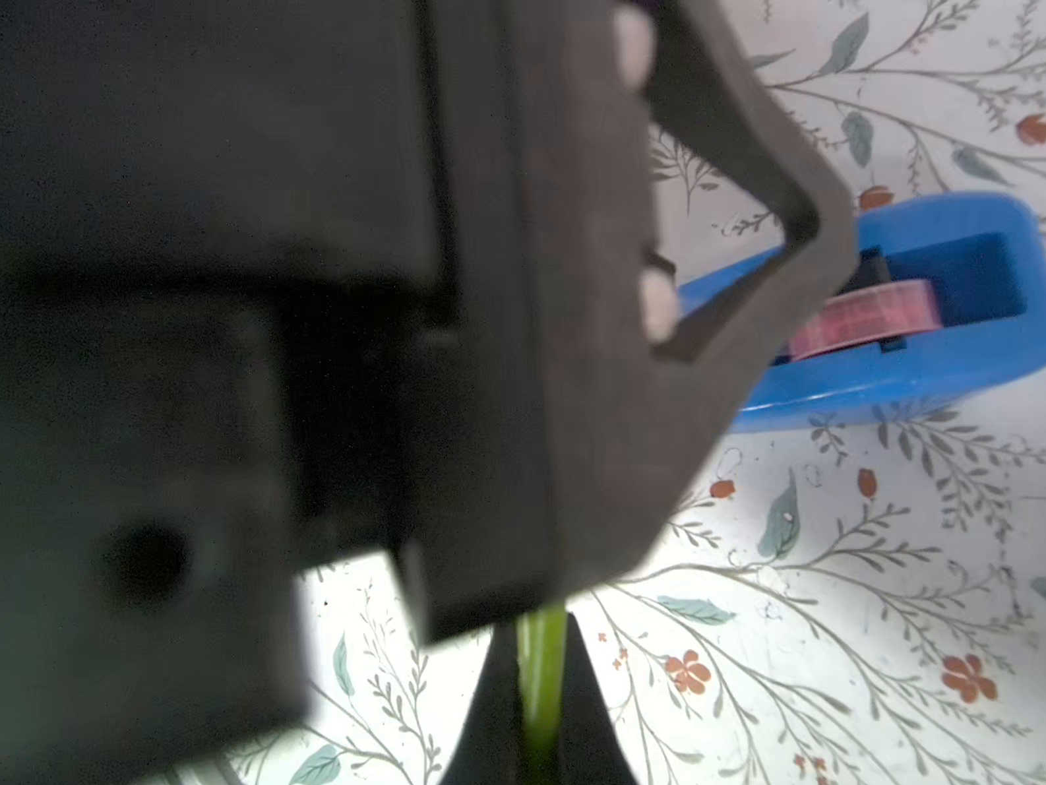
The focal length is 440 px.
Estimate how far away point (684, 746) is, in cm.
16.9
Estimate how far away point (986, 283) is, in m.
0.123
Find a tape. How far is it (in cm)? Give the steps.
Location: (870, 314)
Edges: (854, 291), (866, 342)
Size in the image = sqrt((866 - 854)^2 + (342 - 291)^2) = 52 px
Actual size ≈ 1.4 cm
Distance = focal length * actual size / size in the image = 440 * 1.4 / 52 = 11.8 cm
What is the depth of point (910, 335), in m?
0.124
